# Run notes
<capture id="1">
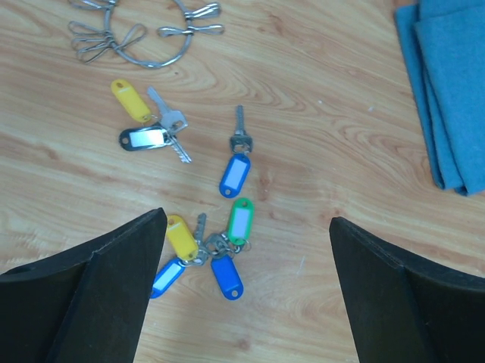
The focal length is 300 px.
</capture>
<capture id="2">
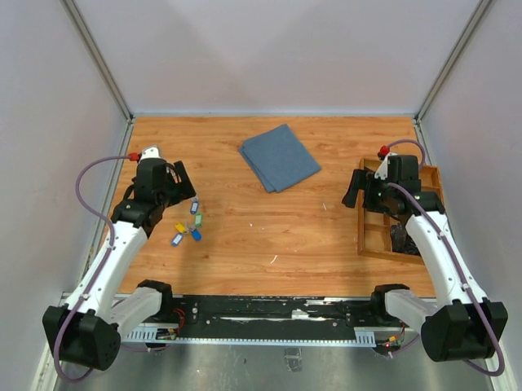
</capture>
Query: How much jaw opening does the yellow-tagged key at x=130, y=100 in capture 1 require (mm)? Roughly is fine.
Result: 19
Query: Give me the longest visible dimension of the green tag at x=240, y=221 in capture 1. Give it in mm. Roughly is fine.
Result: 50
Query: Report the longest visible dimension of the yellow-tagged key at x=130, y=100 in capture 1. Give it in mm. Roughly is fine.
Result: 50
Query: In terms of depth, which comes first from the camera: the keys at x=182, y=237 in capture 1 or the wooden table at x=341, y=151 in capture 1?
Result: keys
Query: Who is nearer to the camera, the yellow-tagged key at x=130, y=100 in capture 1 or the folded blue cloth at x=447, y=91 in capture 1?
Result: yellow-tagged key
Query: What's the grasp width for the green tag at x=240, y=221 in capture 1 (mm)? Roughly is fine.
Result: 25
